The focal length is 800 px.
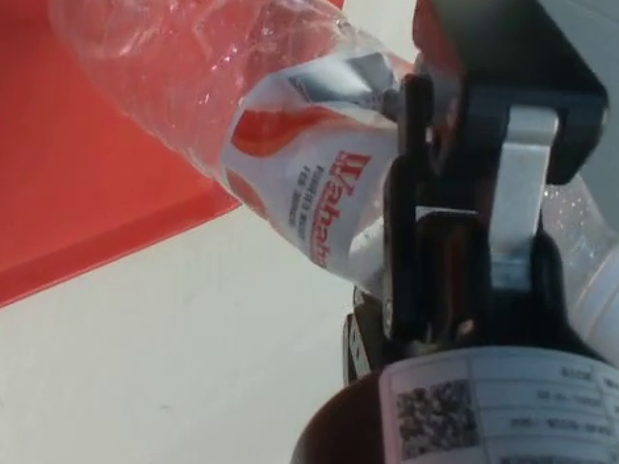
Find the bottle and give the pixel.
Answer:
[192, 72]

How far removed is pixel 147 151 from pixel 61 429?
188 millimetres

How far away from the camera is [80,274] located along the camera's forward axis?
1.323 ft

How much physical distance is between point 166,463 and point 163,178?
0.27 m

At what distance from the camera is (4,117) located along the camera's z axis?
328mm

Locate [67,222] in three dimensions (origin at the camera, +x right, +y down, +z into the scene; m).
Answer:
(-0.116, -0.004, 0.385)

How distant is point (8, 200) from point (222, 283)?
0.19 m

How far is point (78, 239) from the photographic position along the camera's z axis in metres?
0.40

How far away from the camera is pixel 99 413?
0.50 m

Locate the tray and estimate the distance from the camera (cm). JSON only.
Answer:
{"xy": [5, 178], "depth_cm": 34.4}

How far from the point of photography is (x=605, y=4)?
1.43m

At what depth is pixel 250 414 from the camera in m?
0.66

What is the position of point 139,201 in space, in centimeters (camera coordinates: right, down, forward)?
(-8.8, -1.6, 41.4)

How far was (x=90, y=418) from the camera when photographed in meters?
0.49

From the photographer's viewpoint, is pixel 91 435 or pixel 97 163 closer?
pixel 97 163

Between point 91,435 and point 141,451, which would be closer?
point 91,435

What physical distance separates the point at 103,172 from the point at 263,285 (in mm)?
198

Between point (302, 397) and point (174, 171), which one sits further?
point (302, 397)

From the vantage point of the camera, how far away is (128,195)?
0.41 m
